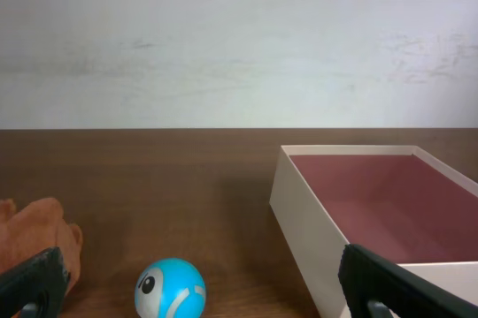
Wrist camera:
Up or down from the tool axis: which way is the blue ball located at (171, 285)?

down

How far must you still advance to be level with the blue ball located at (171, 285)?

8.4cm

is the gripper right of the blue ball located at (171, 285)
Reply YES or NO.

YES

